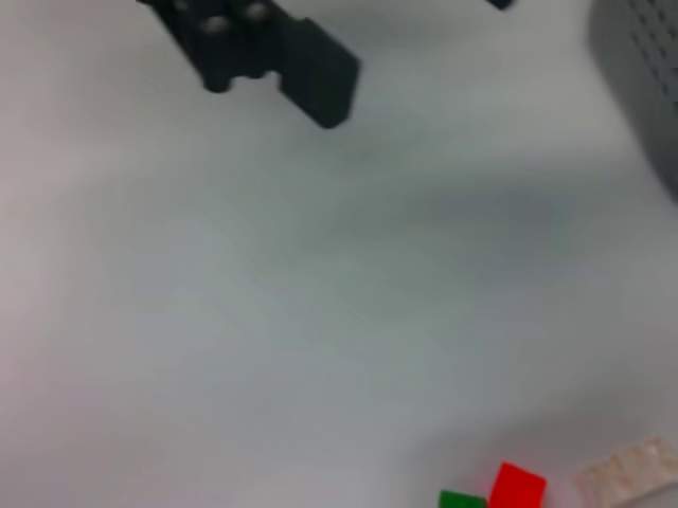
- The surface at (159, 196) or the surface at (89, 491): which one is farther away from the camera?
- the surface at (159, 196)
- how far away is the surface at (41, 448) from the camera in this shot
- 25.6 centimeters
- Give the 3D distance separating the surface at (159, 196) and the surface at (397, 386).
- 14.8 centimeters
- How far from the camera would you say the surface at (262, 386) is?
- 26.0 centimeters
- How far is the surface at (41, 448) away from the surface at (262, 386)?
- 8.9 centimeters
